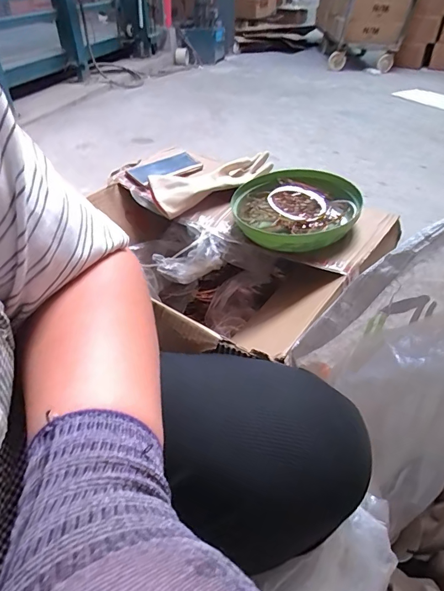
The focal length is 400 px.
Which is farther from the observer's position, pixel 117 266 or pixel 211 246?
pixel 211 246

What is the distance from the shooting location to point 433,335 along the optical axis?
15.48 inches

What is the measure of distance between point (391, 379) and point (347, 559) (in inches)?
6.52

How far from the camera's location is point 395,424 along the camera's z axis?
1.359ft

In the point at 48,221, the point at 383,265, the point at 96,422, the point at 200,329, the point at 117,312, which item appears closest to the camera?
the point at 96,422

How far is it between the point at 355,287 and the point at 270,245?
0.908 feet

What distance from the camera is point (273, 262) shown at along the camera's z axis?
2.987ft

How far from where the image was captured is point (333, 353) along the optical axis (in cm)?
51.6

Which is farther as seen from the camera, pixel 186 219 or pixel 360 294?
pixel 186 219

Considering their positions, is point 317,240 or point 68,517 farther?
point 317,240

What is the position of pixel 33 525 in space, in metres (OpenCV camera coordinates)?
(-0.065, 0.079, 0.138)

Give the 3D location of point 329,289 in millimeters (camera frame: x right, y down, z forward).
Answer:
(171, -9, 643)

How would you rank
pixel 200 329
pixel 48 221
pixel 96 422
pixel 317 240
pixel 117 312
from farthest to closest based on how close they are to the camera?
1. pixel 317 240
2. pixel 200 329
3. pixel 117 312
4. pixel 48 221
5. pixel 96 422

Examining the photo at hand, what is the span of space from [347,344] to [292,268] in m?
0.406

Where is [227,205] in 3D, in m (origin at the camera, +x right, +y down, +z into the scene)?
(0.010, -0.179, 0.802)

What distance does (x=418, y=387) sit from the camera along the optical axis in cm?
38.1

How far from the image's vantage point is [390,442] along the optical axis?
42.8 cm

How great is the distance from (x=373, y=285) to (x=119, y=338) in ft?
0.918

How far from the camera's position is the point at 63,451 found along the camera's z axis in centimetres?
16.5

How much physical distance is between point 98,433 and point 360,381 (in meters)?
0.307

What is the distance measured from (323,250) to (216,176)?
29.5 centimetres

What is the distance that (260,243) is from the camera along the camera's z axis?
0.700 m

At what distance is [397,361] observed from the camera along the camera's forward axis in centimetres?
39.1
